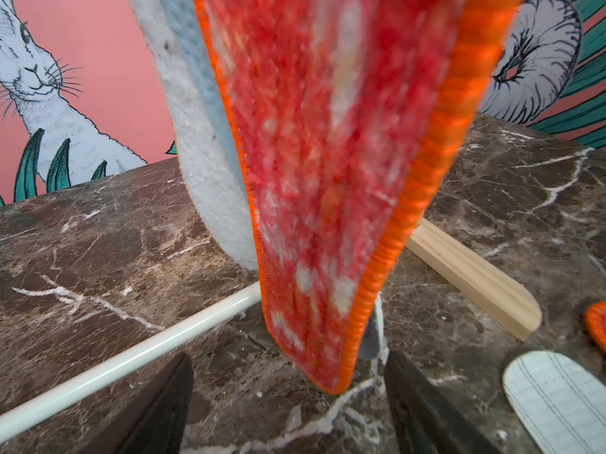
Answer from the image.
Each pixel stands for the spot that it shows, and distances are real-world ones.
What is the direct line distance between pixel (223, 78) and pixel (541, 109)? Answer: 56.6 cm
Please tell me whether pixel (245, 168) or pixel (30, 314) is farther from the camera. Answer: Pixel (30, 314)
How much greater is the camera distance to pixel (42, 286) than to pixel (223, 78)? Answer: 14.3 cm
I need to know which of pixel (541, 109) and pixel (40, 165) is farther from the camera. Answer: Pixel (541, 109)
From where this photo was taken, how far away is pixel (588, 198)? Answer: 27.6 cm
How far is pixel (30, 314) away from pixel (588, 198)? Answer: 52.7 cm
